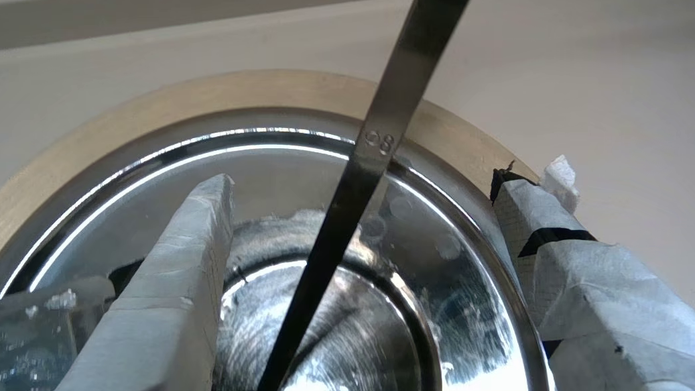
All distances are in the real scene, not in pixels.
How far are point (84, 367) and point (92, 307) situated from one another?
0.086m

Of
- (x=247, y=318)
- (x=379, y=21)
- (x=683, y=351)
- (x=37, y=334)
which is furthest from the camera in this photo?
(x=379, y=21)

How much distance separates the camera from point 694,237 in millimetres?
213

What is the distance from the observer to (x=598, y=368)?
0.076 meters

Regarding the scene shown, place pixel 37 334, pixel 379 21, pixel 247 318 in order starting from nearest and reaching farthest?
pixel 37 334 → pixel 247 318 → pixel 379 21

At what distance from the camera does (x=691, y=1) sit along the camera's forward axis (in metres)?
0.257

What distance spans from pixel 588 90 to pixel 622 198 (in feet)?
0.205

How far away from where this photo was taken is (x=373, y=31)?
250mm

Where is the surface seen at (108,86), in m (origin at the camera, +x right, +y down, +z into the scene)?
(-0.131, -0.060, 0.233)

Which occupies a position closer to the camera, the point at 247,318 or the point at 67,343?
the point at 67,343

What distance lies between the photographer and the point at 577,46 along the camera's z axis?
0.250 m

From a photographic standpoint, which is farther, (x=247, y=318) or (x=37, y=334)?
(x=247, y=318)

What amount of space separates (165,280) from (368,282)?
0.117m

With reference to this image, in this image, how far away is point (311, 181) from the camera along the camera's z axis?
199 millimetres

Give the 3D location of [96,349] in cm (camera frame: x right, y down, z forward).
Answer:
(-4.0, 2.5, 6.7)

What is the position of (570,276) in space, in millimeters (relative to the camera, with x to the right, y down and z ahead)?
(44, 16, 87)

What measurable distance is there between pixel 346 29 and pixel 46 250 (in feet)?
0.615

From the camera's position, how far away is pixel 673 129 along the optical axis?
23.4cm

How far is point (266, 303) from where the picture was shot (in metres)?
0.184

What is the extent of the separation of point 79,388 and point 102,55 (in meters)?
0.230

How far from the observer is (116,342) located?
6.8 centimetres

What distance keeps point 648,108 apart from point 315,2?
0.627ft
